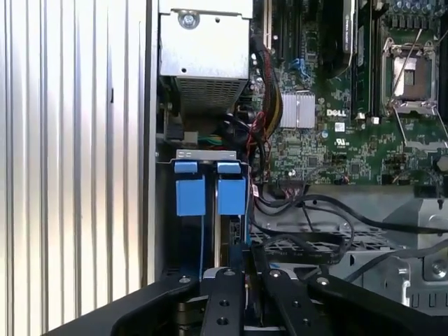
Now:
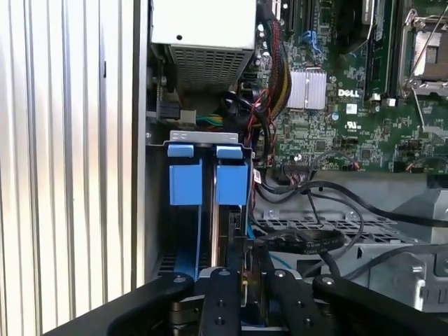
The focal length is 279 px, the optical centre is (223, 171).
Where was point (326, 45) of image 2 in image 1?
[314, 71]
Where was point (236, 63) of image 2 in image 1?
[233, 90]
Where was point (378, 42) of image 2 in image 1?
[360, 67]
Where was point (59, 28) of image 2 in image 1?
[71, 60]
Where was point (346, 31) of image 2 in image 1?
[331, 59]
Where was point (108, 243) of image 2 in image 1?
[114, 258]
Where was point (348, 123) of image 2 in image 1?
[338, 140]
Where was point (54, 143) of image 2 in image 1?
[65, 164]
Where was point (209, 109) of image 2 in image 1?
[209, 130]
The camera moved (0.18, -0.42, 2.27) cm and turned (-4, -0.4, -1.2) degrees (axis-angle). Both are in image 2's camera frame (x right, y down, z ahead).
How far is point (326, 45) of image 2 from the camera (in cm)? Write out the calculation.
In image 1: (314, 71)
Lens distortion: small
Corrected for the turn = (314, 71) rotated by (4, 0.4, 1.2) degrees = (321, 50)
Shift in x = 321 - 326 = -5 px, too small to triangulate
Depth by eye ~ 31.5 cm
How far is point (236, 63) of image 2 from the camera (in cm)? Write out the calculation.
In image 1: (233, 90)
Lens distortion: small
Corrected for the turn = (233, 90) rotated by (4, 0.4, 1.2) degrees = (237, 69)
Shift in y = 69 - 63 = 6 px, too small to triangulate
Depth by eye ~ 19.7 cm
